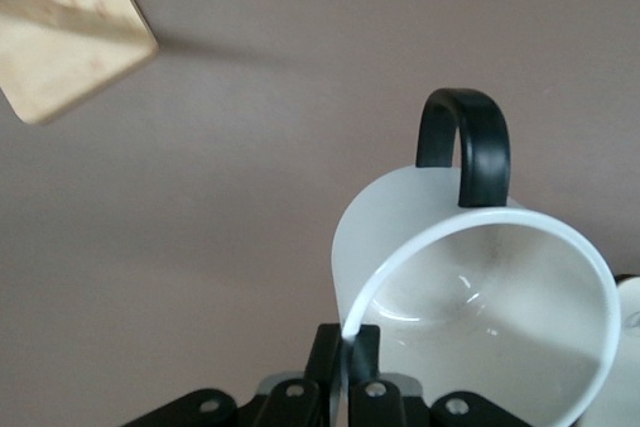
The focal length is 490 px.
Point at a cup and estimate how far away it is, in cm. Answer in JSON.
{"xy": [490, 298], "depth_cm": 21.1}
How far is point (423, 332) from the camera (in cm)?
21.6
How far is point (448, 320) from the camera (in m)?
0.217
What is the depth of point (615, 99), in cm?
48.2
